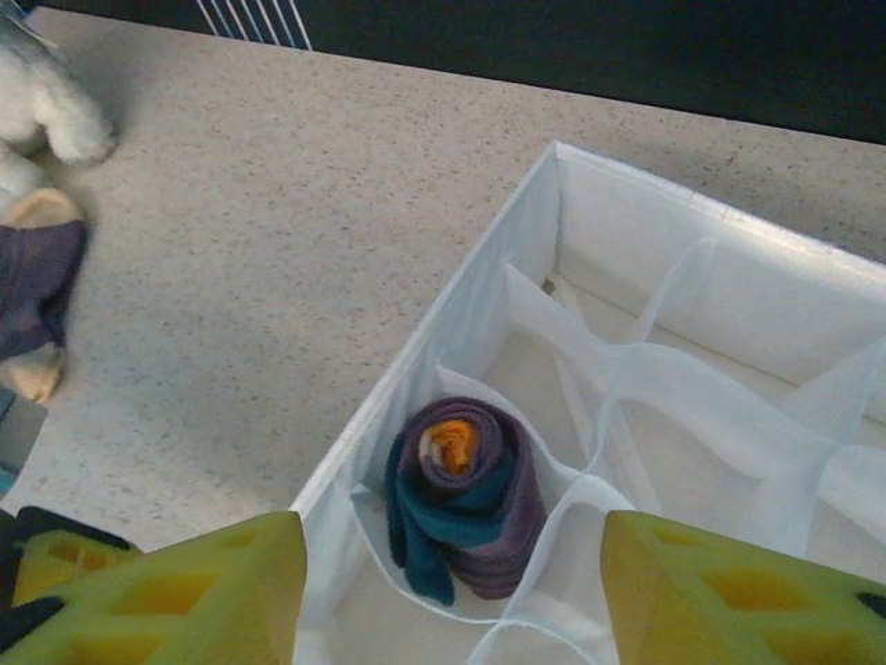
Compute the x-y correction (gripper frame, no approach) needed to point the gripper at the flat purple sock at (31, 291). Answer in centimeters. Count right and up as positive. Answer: -31.4, -7.5
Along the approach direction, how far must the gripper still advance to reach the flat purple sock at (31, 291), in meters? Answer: 0.308
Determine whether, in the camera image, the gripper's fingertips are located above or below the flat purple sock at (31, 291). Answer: below
